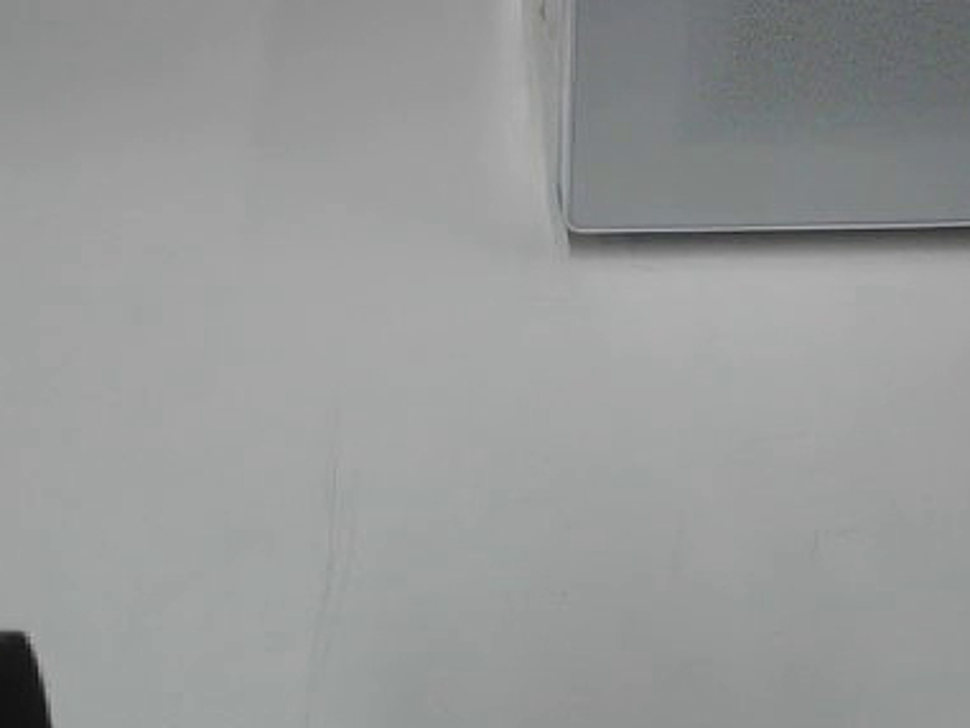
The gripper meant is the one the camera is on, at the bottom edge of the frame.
Depth to the microwave @ <953, 44>, please. Round it. Spell it out.
Forty-six centimetres
From the jaws, how far left or right is the microwave @ <953, 44>? Round it. Spell it out.
Right fifteen centimetres
